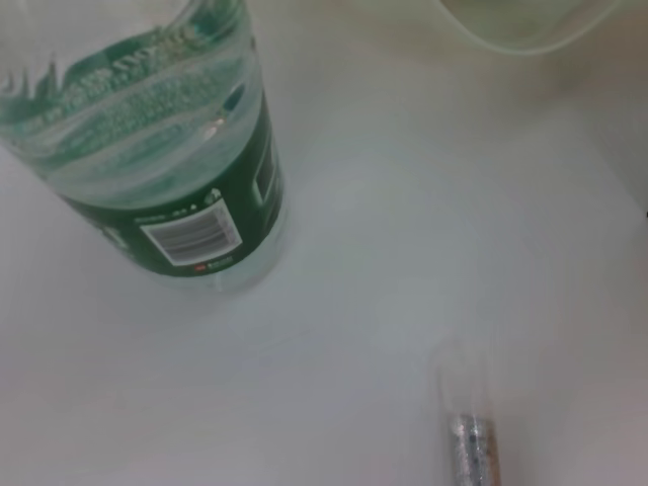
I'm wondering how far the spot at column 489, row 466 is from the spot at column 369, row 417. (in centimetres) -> approx. 4.0 cm
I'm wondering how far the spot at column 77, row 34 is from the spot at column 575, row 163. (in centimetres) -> approx. 18.2 cm
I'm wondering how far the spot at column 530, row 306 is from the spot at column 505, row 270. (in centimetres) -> approx. 1.4 cm
